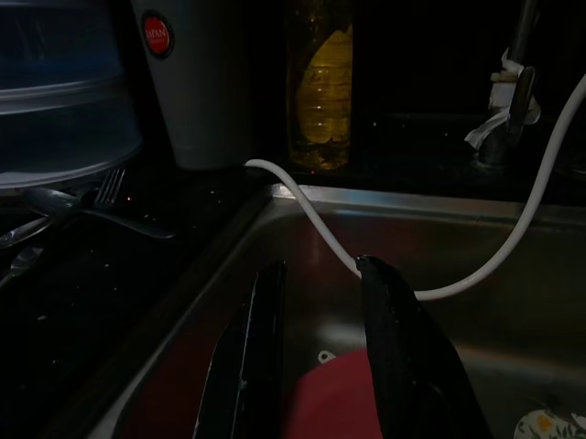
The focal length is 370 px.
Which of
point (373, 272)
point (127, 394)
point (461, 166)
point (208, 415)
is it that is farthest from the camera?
point (461, 166)

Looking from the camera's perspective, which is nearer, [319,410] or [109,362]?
[109,362]

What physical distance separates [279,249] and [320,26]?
0.813 feet

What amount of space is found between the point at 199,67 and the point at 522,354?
0.494m

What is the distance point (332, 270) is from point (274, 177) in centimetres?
13.4

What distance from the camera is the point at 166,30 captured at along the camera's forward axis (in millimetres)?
380

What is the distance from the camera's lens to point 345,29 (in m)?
0.395

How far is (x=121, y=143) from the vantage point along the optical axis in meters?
0.499

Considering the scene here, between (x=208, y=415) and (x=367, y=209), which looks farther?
(x=367, y=209)

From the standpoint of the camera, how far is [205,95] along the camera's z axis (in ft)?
1.357

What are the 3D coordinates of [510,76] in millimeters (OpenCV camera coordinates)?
(218, -135, 366)

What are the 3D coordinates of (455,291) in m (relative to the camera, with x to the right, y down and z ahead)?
(0.173, 0.085, 0.389)

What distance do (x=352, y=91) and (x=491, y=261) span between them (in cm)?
23.8

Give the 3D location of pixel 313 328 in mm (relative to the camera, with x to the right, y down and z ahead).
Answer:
(28, 152, 475)

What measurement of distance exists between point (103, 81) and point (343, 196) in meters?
0.315

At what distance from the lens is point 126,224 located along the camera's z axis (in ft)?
1.124

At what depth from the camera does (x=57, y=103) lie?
0.404 metres

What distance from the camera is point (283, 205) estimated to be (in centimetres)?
43.7

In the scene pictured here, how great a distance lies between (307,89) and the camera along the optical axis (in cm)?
43.9

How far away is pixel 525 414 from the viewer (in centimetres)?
38.2

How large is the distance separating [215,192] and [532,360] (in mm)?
415

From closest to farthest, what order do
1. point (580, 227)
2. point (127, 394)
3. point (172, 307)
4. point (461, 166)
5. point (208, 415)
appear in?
point (208, 415) < point (127, 394) < point (172, 307) < point (580, 227) < point (461, 166)

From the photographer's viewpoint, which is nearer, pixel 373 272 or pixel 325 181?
pixel 373 272
